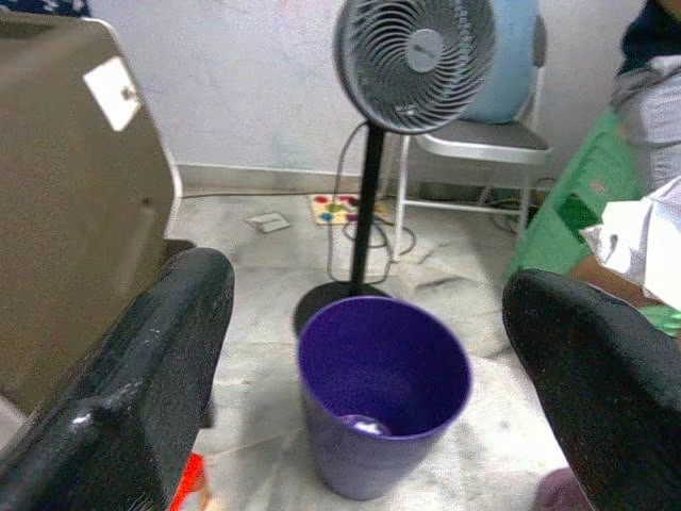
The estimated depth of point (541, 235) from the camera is 46 inches.
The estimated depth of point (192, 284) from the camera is 3 inches.
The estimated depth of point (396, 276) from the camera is 51 inches.
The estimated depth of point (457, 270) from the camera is 53 inches.
